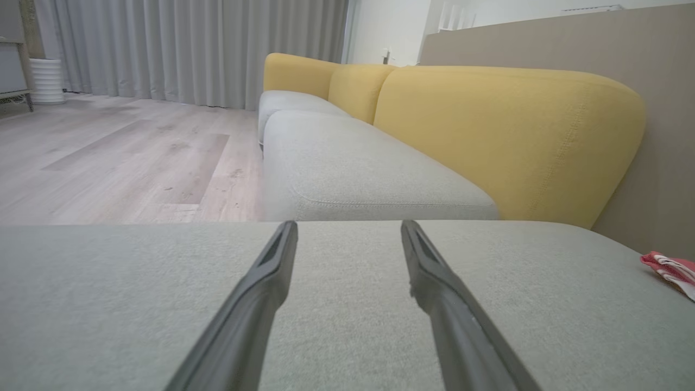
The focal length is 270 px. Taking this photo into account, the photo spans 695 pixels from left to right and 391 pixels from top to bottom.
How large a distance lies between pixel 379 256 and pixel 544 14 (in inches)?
59.08

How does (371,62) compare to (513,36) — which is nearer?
(513,36)

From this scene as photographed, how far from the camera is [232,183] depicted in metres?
1.284

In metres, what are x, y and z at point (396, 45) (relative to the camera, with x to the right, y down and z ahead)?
(0.362, -1.212, 1.960)

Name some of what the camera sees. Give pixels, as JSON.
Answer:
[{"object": "garment", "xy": [671, 269]}]

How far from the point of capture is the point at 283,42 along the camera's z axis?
3.003 metres

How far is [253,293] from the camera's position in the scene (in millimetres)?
72

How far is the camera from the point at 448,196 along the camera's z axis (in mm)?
637

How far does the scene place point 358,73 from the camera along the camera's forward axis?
5.962 ft

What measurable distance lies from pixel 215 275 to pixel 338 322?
11.8 cm

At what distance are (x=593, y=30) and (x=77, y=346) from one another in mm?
1266

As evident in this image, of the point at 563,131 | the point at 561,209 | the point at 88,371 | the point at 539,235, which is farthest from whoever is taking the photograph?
the point at 561,209

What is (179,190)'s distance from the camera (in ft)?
3.733

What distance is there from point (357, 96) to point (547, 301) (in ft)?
5.771

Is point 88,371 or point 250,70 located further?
point 250,70

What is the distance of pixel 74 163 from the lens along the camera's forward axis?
47.18 inches

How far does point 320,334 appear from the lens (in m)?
0.193

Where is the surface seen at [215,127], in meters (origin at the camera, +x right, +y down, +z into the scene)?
(-1.093, -0.670, 2.186)
